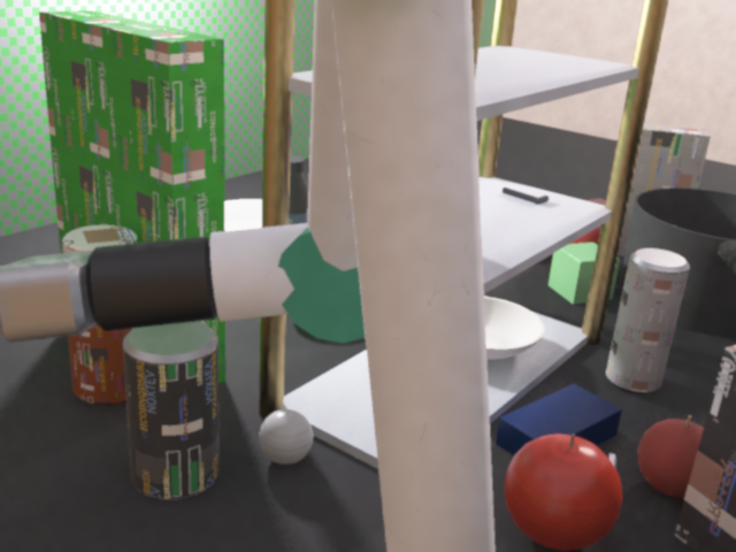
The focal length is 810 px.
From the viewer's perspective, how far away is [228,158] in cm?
133.1

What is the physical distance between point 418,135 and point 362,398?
1.611ft

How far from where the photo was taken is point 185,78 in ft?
2.04

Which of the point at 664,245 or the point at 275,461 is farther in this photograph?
the point at 664,245

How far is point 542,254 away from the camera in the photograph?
2.310 feet

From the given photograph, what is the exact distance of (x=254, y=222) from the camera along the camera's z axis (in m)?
1.15

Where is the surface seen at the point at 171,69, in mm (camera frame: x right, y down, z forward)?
(-147, -155, 610)

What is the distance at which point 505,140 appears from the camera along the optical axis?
5.653ft

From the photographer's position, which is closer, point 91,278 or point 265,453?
point 91,278

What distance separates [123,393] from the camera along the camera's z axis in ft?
2.31

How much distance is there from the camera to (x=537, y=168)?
60.37 inches

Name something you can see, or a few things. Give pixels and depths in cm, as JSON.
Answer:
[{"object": "block", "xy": [575, 271], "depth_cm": 95.8}, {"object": "can", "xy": [646, 320], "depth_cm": 75.2}, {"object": "hex key", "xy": [526, 196], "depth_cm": 82.9}, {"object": "ball", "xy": [285, 436], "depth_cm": 62.5}]

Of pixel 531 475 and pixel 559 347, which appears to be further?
pixel 559 347

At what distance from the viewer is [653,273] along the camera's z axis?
2.412 ft

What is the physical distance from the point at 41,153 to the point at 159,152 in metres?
0.49

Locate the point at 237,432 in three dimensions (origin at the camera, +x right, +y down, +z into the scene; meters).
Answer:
(-0.110, 0.132, 0.684)

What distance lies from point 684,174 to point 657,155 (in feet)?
0.15

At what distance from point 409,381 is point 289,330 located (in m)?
0.57
